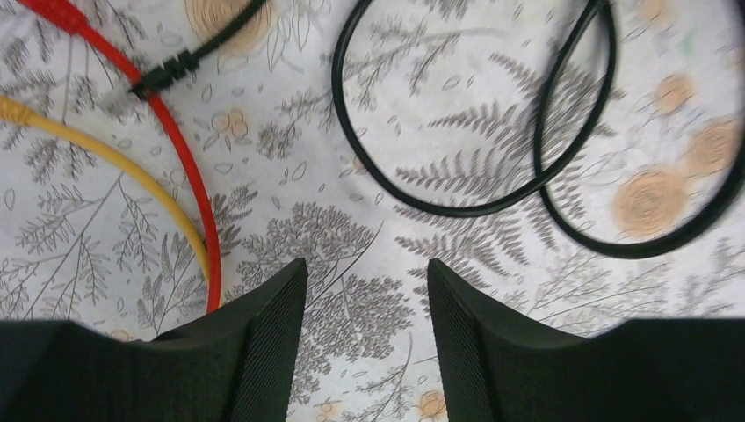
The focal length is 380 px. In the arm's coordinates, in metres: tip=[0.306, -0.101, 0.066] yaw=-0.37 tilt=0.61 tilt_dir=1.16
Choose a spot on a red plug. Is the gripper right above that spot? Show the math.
Red plug: pixel (70, 21)
Spot straight below the gripper: (367, 222)
Offset right in the picture ~ -0.131 m
Offset up in the picture ~ 0.096 m
Picture right, in the arm's axes = (cos(yaw), sin(yaw)) = (cos(-0.37), sin(-0.37)) = (0.932, -0.362)
Picture up, in the arm's axes = (-sin(yaw), cos(yaw)) = (0.362, 0.932)
Move = offset right * picture right + offset up * picture up = -0.131 * (0.932, -0.362) + 0.096 * (0.362, 0.932) = (-0.087, 0.137) m
Target = tip + move = (0.306, -0.101) + (-0.087, 0.137) = (0.219, 0.036) m
Length of the move = sqrt((-0.087)**2 + 0.137**2) = 0.162 m
Lined up (within 0.02 m)? 0.162 >= 0.02, so no
